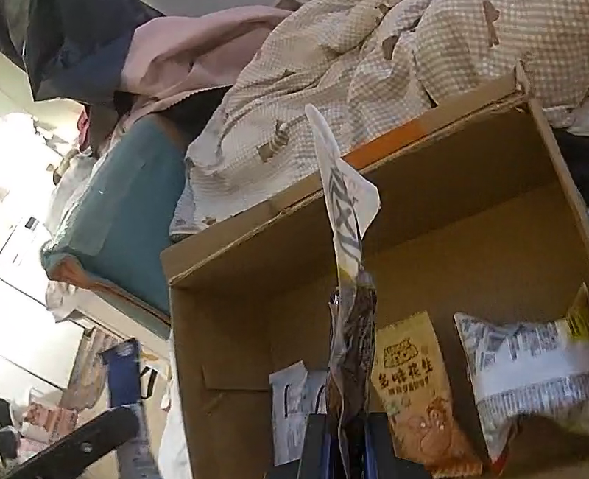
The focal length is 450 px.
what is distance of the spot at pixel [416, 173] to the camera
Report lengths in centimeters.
24.9 cm
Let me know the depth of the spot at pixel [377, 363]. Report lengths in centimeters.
30.0 cm
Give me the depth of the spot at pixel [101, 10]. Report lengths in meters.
0.968 m
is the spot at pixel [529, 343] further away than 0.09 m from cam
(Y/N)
Y
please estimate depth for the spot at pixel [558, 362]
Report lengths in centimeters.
18.9 cm
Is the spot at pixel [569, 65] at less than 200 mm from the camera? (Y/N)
N
